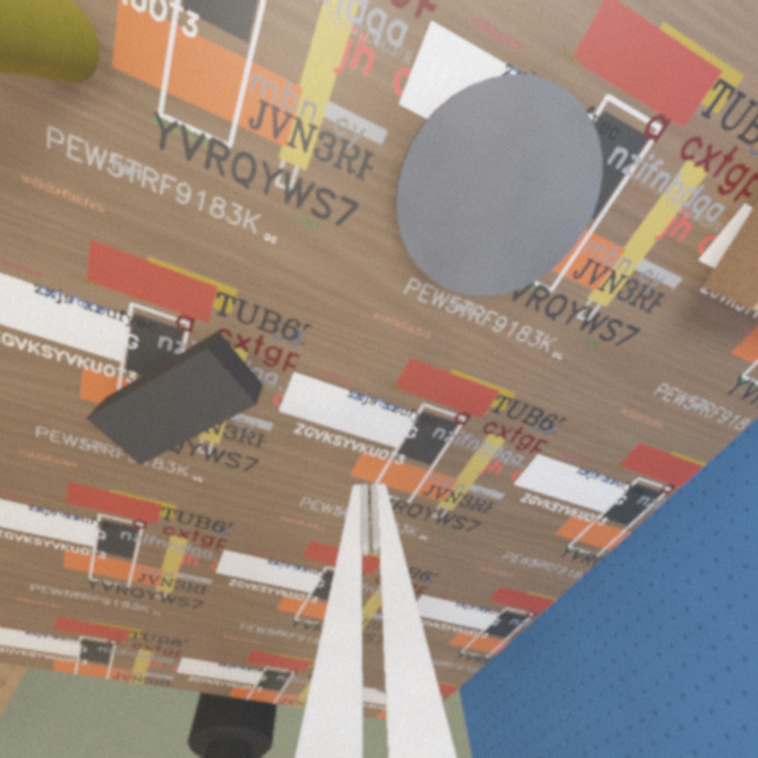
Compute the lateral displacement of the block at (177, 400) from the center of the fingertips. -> 10 cm to the left
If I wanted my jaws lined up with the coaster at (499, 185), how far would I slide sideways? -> 6 cm to the right
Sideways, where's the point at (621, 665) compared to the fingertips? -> 22 cm to the right
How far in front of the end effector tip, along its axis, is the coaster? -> around 11 cm
